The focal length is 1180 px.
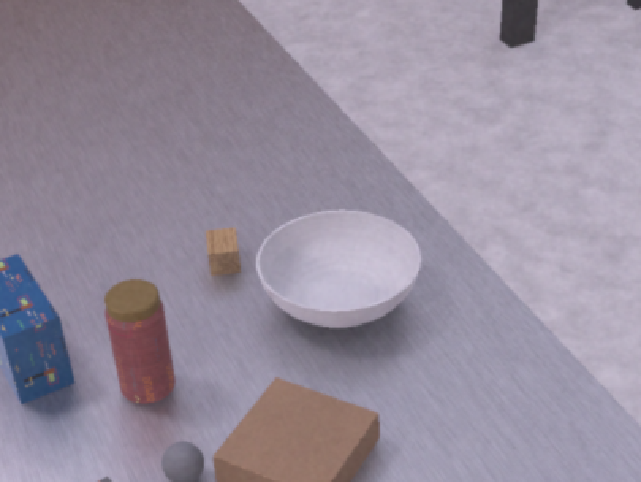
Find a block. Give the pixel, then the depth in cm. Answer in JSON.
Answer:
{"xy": [223, 251], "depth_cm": 141.7}

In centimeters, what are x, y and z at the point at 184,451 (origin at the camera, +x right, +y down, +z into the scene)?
(-13.3, 20.6, 114.4)

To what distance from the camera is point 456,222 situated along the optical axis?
2.60 m

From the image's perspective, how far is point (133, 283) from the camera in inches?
47.88

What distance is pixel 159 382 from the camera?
124.1cm

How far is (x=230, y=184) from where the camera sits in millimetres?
1590

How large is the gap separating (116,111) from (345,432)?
2.551 feet

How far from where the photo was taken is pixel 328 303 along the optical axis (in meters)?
1.38

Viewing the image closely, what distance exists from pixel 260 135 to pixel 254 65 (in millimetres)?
204

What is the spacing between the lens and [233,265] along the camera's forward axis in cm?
142.9

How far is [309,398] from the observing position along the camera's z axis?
47.35 inches

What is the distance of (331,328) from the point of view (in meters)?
1.35

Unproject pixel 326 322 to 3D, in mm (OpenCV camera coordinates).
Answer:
(7, 89, 1298)
